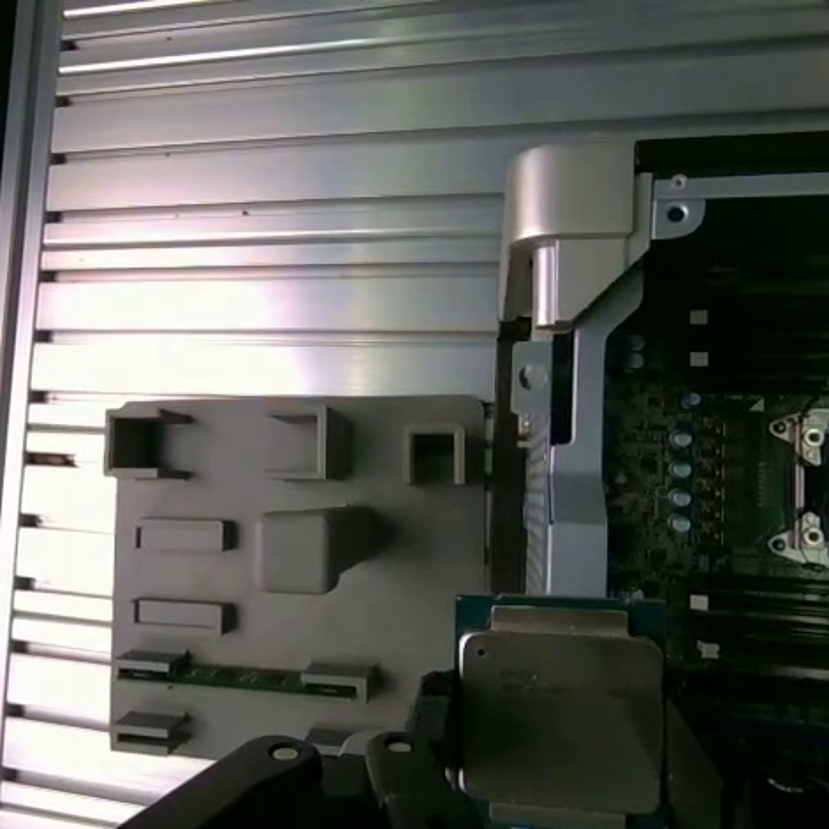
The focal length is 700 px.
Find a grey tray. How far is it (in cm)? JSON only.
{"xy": [289, 581], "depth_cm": 24.7}
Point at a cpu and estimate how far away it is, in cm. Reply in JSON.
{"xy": [565, 711], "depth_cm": 15.8}
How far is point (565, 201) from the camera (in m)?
0.213
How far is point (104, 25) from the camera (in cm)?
43.7
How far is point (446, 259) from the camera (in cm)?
37.4
